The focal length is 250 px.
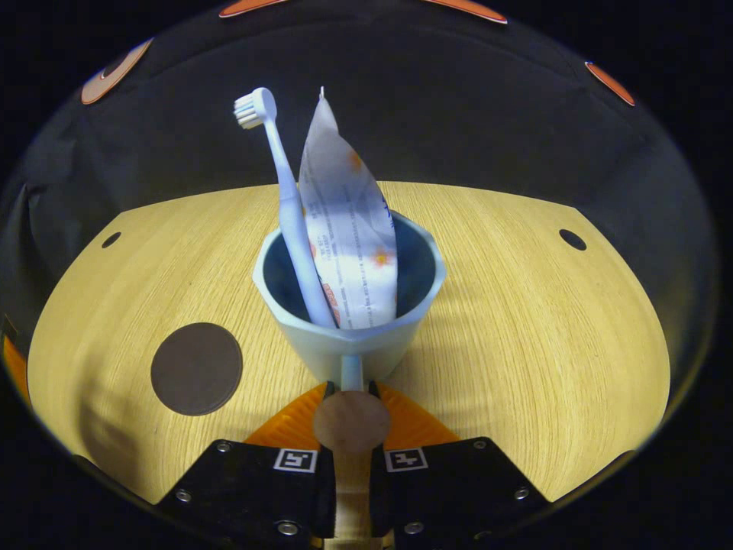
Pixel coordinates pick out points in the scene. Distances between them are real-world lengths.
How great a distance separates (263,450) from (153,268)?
36.9cm

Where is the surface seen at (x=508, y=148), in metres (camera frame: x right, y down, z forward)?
(0.243, -0.246, 0.325)

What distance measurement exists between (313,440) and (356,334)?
5.0 centimetres

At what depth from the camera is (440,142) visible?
0.34m

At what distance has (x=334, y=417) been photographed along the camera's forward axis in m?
0.07

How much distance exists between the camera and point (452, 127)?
313 millimetres

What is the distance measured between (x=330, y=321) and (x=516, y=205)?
43.4 centimetres

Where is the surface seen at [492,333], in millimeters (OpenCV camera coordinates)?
(120, 58, 210)

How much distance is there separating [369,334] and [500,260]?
254 mm

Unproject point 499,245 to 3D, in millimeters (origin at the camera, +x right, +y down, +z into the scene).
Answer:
(180, -49, 305)

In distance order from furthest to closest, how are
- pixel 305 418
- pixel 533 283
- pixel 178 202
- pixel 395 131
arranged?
1. pixel 178 202
2. pixel 395 131
3. pixel 533 283
4. pixel 305 418

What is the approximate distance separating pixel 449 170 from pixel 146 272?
1.721 ft

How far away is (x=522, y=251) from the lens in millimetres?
298

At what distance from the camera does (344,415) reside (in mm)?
76

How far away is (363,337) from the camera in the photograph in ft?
0.32

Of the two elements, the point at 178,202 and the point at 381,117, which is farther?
the point at 178,202

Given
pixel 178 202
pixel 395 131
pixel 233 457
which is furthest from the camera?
pixel 178 202

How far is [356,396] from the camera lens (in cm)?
8.5

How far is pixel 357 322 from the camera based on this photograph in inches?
4.77

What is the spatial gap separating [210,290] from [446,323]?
0.25 meters

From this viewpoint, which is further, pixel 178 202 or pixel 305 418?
pixel 178 202

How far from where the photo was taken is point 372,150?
0.37m

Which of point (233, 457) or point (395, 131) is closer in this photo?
point (233, 457)
